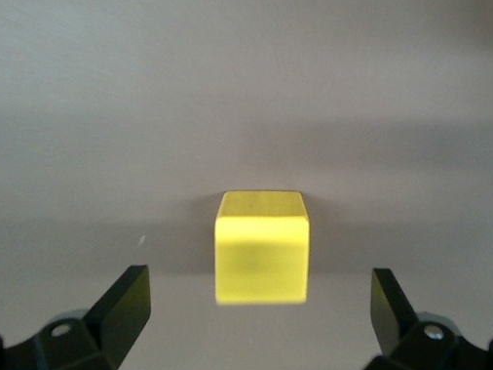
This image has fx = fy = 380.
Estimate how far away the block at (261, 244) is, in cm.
22.1
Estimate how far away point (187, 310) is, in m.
0.256
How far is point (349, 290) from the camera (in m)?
0.262
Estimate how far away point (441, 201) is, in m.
0.256
